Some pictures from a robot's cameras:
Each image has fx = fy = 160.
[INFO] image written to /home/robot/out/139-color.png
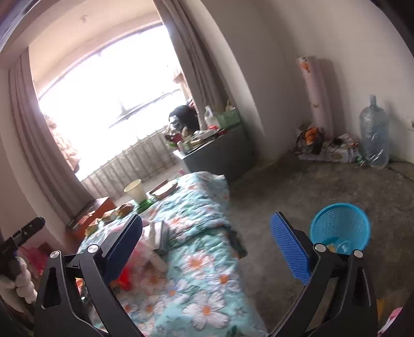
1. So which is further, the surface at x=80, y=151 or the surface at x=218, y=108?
the surface at x=80, y=151
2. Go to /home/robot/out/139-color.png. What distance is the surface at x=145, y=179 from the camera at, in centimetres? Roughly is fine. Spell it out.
two hundred forty-eight centimetres
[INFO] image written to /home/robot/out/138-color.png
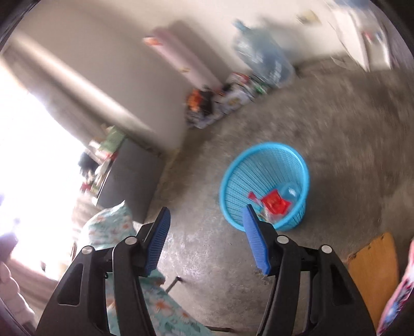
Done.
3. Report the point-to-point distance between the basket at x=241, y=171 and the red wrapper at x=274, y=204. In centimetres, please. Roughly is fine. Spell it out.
fifteen centimetres
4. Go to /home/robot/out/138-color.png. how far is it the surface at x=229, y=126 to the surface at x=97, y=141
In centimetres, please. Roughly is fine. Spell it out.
one hundred four centimetres
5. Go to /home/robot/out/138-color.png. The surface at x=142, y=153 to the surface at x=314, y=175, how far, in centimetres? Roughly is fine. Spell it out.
one hundred sixteen centimetres
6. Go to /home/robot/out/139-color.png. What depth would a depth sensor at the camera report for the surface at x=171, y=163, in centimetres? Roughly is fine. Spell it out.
two hundred fifty-seven centimetres
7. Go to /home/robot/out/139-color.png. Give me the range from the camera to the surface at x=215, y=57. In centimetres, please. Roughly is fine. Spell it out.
one hundred sixteen centimetres
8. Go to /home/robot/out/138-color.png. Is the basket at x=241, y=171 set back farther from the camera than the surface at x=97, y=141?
no
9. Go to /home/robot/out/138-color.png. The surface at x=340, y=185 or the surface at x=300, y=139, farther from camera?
the surface at x=300, y=139
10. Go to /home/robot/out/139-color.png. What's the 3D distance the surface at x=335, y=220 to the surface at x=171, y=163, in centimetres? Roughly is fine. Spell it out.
two hundred thirty-seven centimetres
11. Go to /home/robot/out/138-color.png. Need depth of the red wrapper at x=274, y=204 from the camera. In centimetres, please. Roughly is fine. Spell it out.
forty-six centimetres
